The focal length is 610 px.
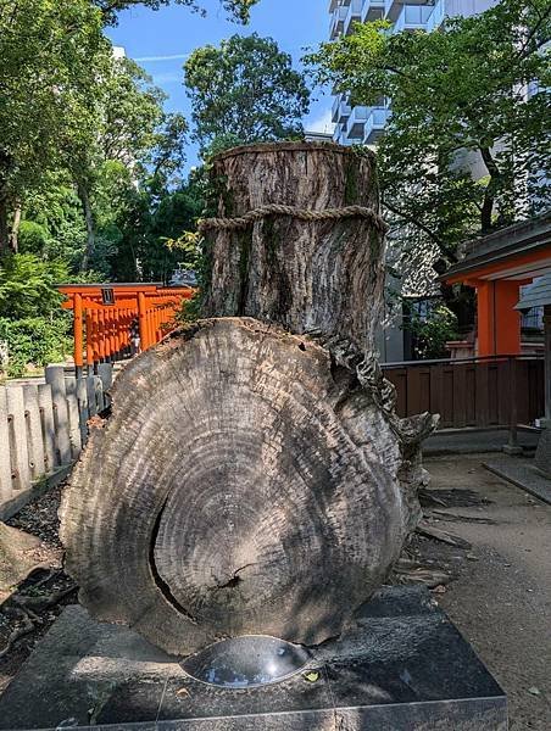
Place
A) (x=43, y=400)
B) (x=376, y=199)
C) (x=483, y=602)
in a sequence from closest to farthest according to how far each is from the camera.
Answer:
(x=376, y=199), (x=483, y=602), (x=43, y=400)

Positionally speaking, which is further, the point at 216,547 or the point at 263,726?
the point at 216,547

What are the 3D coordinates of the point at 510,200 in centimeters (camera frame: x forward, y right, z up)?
(1218, 470, 331)

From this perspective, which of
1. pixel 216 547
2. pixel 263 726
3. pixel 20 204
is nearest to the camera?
pixel 263 726

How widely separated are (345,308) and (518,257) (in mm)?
5838

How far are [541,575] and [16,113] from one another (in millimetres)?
12362

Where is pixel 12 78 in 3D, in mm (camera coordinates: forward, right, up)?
(11688, -5046, 5514)

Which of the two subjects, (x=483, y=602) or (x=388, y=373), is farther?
(x=388, y=373)

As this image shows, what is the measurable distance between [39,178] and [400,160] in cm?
883

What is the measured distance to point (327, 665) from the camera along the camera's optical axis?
1686 mm

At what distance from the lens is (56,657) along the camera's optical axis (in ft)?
5.86

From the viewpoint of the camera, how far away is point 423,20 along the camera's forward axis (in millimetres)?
26312

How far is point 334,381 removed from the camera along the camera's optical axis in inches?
67.9

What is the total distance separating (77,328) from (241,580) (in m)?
10.7

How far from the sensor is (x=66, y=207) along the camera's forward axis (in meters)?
23.5

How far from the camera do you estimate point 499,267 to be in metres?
8.58

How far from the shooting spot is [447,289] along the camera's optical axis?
14.0 meters

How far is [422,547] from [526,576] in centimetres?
68

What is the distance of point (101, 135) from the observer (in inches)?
989

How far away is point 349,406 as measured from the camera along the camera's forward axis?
171cm

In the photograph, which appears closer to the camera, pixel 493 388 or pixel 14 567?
pixel 14 567

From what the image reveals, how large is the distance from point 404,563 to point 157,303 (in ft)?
36.0

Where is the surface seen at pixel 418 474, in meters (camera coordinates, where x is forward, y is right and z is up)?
(2.23, 0.52, -0.40)
